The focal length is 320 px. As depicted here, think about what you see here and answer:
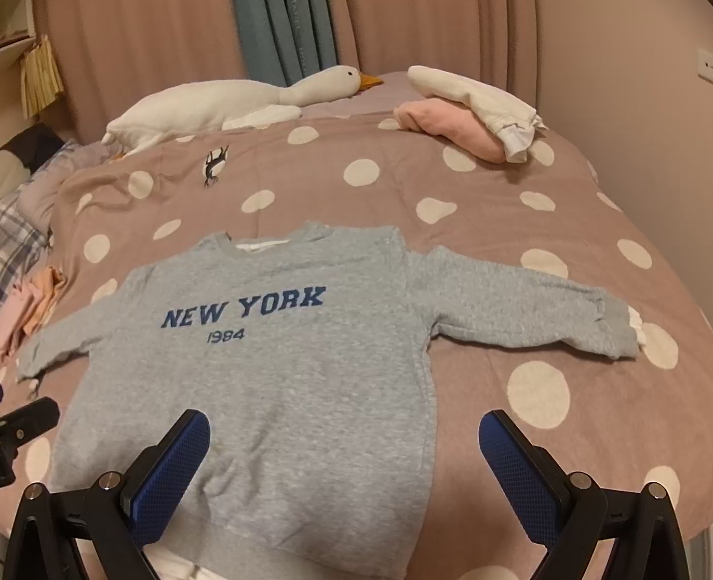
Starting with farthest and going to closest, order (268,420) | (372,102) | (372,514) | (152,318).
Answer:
(372,102) → (152,318) → (268,420) → (372,514)

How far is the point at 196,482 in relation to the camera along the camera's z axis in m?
0.20

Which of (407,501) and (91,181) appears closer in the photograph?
(407,501)

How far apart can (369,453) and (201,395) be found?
0.17 metres

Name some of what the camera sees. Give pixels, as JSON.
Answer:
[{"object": "pink curtain", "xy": [150, 31]}]

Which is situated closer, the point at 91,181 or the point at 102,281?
the point at 102,281

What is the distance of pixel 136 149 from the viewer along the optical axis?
2.060ft

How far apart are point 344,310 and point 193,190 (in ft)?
1.66

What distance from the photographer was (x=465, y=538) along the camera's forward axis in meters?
0.17

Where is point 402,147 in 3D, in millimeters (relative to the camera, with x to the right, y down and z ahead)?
(90, -280, 579)

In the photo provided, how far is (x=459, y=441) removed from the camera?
22.6cm

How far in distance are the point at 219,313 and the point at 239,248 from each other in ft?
0.43

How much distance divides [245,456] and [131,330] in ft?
0.87

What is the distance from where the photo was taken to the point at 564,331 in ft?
0.87

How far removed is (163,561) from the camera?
0.470 feet

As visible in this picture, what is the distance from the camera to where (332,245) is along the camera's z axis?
0.43m

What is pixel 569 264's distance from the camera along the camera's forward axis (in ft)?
1.18

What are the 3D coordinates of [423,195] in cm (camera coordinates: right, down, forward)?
(11.0, -15.7, 50.6)
